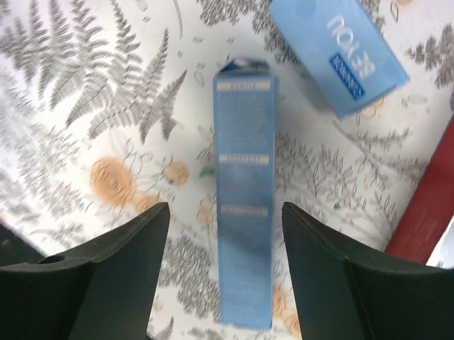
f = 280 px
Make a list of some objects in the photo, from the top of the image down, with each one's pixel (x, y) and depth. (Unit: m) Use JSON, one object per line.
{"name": "blue box", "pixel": [350, 61], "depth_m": 0.122}
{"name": "blue box", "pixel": [245, 91], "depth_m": 0.136}
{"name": "dark red book", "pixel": [430, 212], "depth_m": 0.146}

